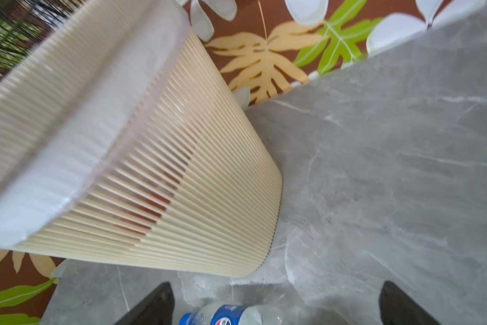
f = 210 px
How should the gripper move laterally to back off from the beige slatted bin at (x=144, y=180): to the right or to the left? Right
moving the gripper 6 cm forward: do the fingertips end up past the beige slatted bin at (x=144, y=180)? No
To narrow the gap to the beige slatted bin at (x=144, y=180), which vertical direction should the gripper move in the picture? Up
